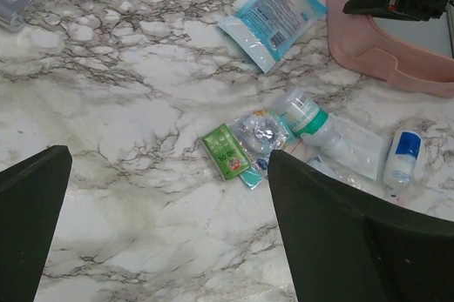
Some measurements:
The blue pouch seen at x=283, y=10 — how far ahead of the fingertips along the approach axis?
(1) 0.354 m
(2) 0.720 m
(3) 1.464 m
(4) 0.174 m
1

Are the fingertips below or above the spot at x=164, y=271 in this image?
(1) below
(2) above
2

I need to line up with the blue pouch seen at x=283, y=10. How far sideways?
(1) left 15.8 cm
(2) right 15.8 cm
2

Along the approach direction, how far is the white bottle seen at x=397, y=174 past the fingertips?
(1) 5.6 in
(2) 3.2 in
1

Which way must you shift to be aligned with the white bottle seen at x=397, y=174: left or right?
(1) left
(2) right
2

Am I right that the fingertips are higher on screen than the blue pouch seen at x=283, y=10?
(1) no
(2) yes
1

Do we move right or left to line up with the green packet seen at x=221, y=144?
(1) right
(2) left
1

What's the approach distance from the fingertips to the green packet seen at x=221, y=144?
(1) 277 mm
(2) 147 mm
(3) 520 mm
2

